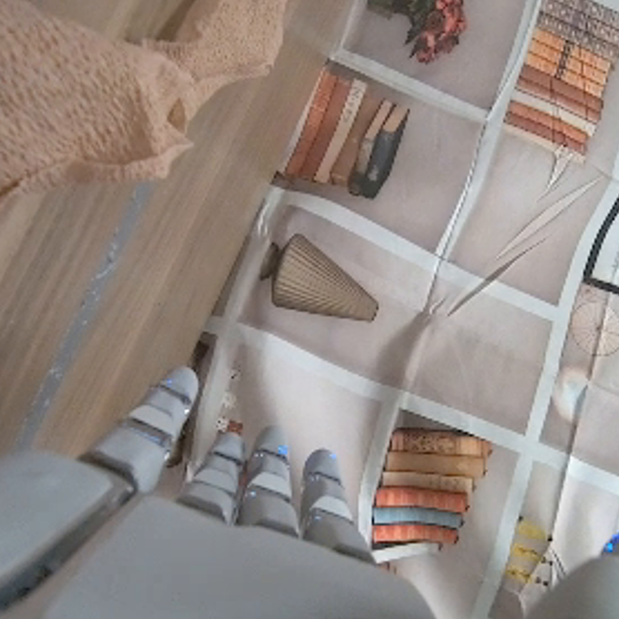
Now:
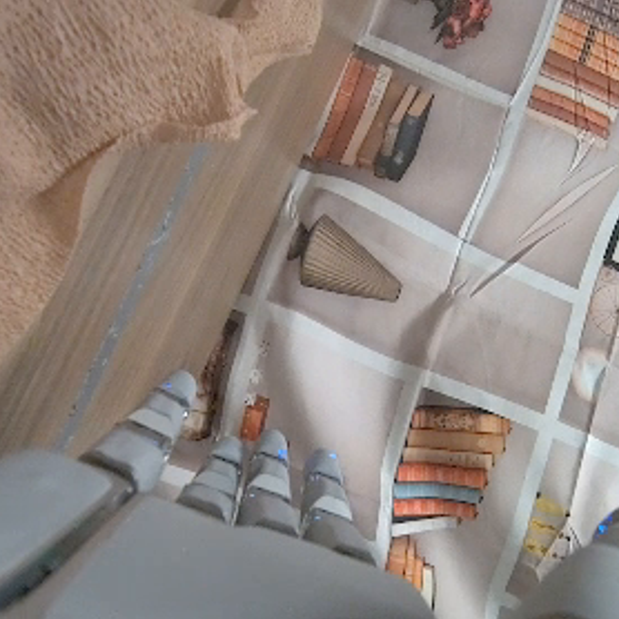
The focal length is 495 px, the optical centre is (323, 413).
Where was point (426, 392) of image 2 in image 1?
[405, 415]
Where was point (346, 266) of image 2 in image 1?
[321, 285]
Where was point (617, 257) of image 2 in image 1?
[597, 273]
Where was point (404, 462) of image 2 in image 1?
[383, 485]
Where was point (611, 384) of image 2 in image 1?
[592, 403]
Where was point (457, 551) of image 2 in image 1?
[439, 577]
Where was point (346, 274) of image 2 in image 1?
[321, 294]
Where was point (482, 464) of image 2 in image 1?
[462, 487]
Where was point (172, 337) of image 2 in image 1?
[131, 368]
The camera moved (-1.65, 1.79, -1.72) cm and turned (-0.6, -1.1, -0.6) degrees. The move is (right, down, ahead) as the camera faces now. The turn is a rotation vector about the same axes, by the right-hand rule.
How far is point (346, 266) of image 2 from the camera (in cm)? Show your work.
Same point in image 1: (321, 285)
Lens distortion: small, but non-square pixels can throw off triangulation
Depth by eye ≈ 54.9 cm
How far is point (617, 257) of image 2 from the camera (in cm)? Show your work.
Same point in image 1: (597, 273)
Lens distortion: small, but non-square pixels can throw off triangulation
Depth by eye ≈ 58.4 cm
